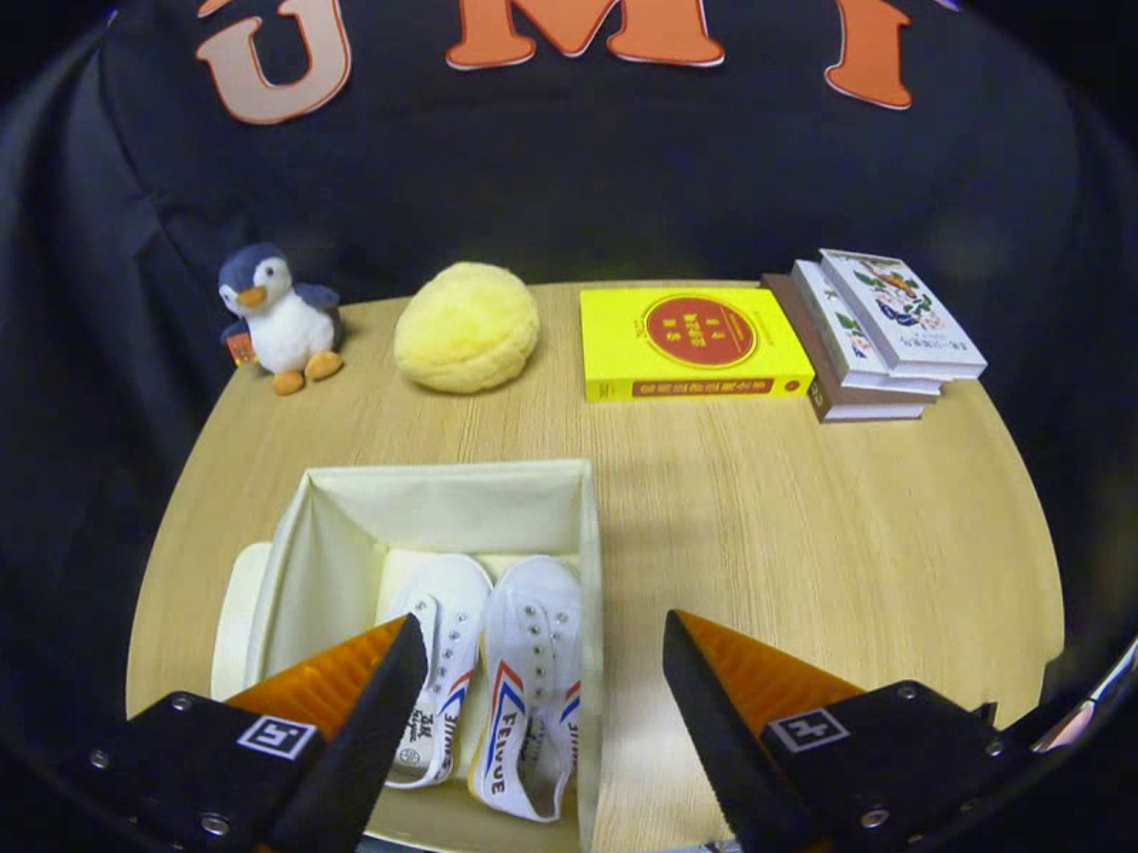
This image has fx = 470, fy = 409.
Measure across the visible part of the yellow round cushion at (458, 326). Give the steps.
Actual span ≈ 15.9 cm
Opposite edges: (401, 315), (539, 343)
Span in the image = √((539 − 401)² + (343 − 315)²) = 141 px
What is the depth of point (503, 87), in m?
0.466
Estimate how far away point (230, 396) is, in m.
0.610
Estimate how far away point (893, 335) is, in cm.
42.9
